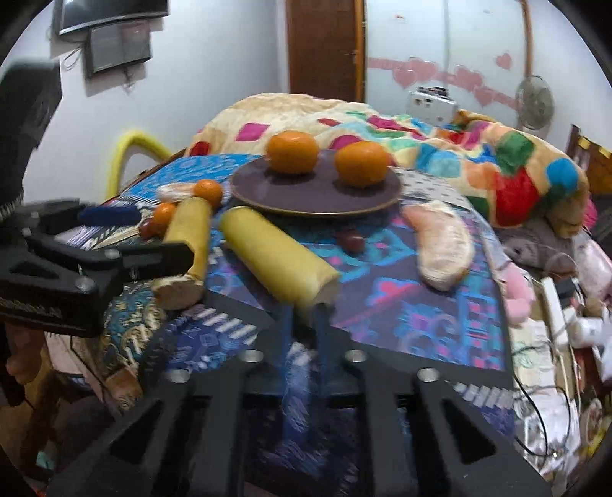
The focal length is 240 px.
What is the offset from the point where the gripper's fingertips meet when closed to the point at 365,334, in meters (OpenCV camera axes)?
(0.038, 0.011, 0.001)

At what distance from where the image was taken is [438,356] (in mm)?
113

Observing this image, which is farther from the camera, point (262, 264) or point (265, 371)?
point (262, 264)

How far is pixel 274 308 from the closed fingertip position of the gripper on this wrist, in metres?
0.023

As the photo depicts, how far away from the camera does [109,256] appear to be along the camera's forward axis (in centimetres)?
7.3

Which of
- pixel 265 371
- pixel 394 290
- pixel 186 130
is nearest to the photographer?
pixel 265 371

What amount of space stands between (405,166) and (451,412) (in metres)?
0.513

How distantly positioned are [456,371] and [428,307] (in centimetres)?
5.0

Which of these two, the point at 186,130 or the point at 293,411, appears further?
the point at 186,130

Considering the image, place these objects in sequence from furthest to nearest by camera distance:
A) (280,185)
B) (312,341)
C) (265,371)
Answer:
(280,185) → (312,341) → (265,371)

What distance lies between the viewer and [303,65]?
2.071 m

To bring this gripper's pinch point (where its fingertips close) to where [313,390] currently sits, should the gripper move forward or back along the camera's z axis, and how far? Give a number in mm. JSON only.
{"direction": "back", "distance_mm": 24}

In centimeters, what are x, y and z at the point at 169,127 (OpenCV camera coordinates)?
(-84.1, -81.9, 121.4)

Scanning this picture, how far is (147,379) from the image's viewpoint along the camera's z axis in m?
0.106

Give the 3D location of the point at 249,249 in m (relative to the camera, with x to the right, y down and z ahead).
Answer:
(-0.032, -0.003, 0.151)

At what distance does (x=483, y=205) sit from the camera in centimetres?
39.8

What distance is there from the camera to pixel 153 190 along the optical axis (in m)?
0.312

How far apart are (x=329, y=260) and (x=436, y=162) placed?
0.479 m

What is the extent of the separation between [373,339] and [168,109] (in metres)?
1.663

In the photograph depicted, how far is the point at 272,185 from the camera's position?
0.883ft

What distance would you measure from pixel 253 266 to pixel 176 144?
1.602 m

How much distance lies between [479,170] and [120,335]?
26.89 inches

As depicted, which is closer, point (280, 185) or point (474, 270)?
point (474, 270)

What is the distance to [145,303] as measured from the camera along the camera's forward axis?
5.70 inches

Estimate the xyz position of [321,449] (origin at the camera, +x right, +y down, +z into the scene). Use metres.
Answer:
(0.011, 0.093, 0.084)

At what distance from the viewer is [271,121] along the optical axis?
2.067 feet

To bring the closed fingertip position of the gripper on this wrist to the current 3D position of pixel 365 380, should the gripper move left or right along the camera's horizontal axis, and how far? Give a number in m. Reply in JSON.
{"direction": "right", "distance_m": 0.020}
